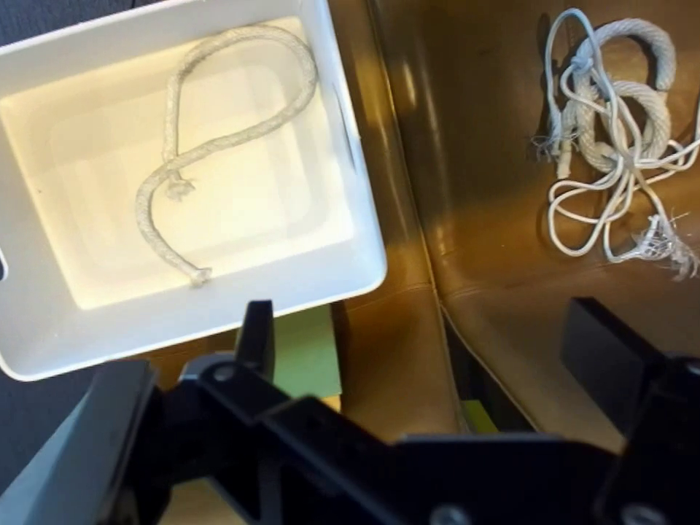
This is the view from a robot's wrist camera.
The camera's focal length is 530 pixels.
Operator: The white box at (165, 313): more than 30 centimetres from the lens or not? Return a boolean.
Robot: true
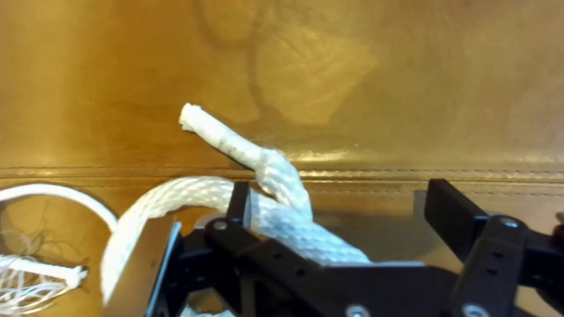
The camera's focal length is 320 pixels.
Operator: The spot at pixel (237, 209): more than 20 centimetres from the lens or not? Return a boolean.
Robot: false
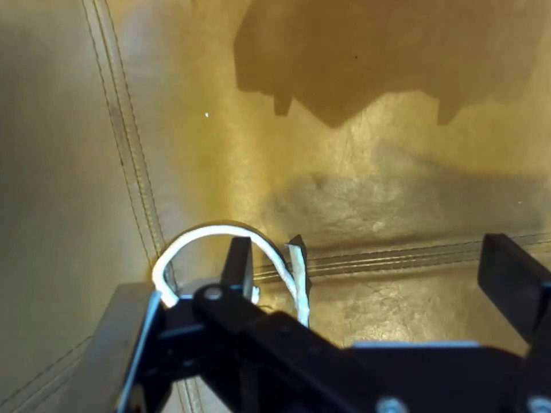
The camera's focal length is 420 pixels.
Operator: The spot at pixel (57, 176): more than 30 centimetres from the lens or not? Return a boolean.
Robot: false
